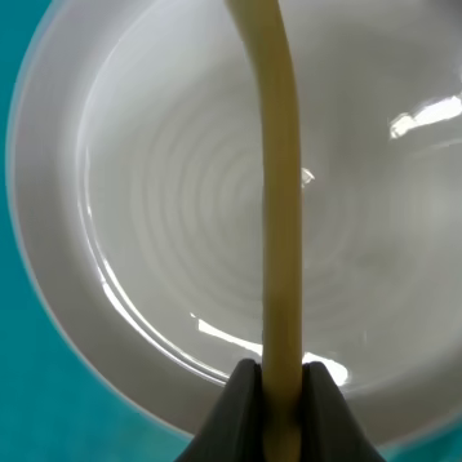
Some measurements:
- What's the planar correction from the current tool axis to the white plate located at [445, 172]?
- Right 55 millimetres, up 31 millimetres.
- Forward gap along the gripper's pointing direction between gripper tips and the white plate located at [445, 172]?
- 65 millimetres.
